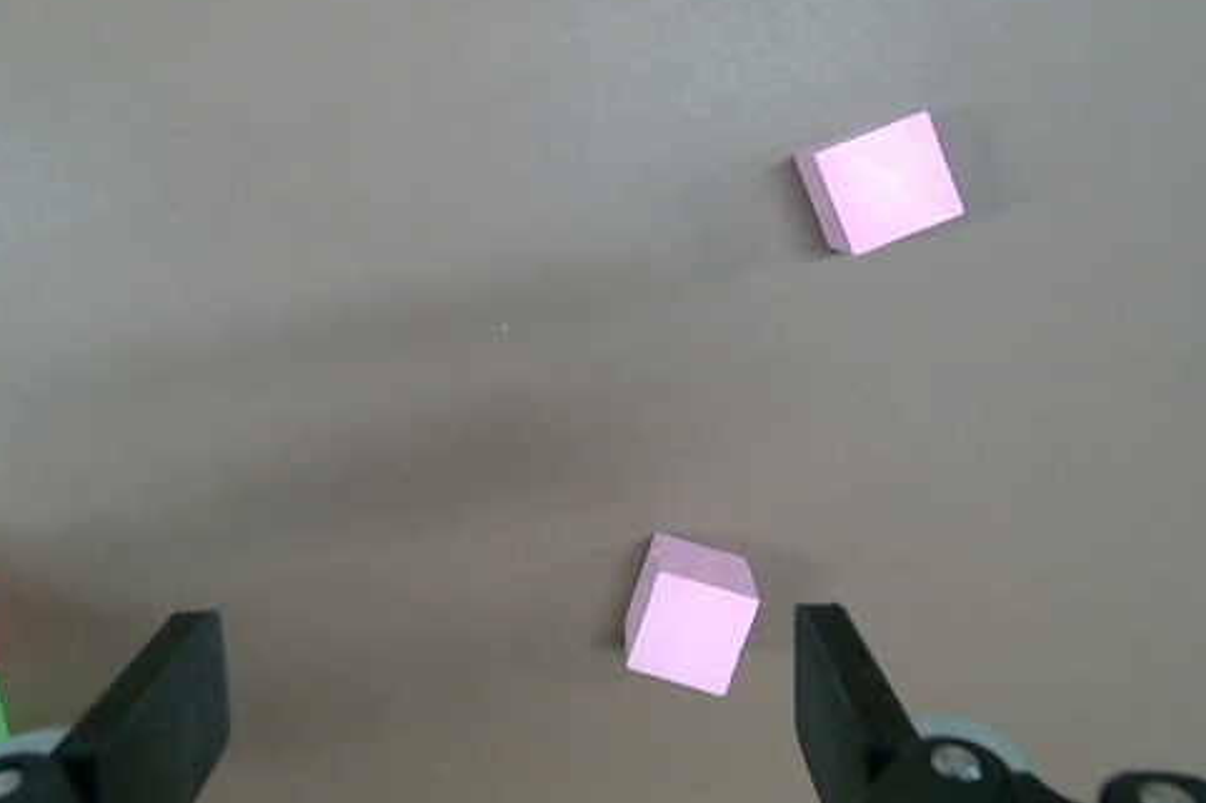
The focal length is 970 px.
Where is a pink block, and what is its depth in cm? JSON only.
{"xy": [696, 601], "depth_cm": 54.1}
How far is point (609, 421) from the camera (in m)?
0.592
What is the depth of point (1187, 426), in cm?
57.8
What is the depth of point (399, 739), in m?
0.622
